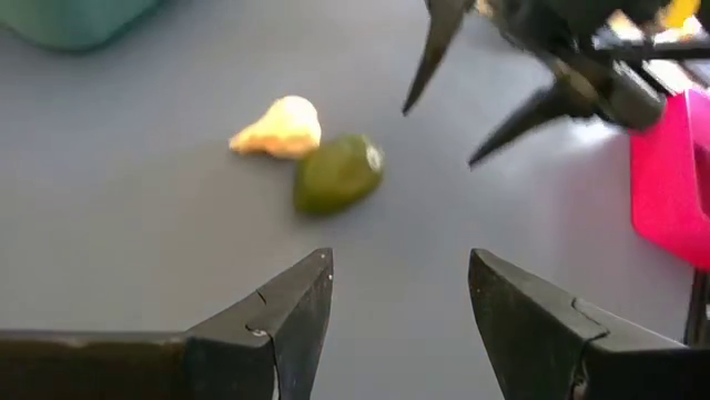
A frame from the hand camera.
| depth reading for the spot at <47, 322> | 19.6cm |
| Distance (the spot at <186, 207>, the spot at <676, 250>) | 48.1cm |
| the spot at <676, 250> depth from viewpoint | 38.2cm |
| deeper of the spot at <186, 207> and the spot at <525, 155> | the spot at <525, 155> |
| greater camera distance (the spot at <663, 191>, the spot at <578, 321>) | the spot at <663, 191> |
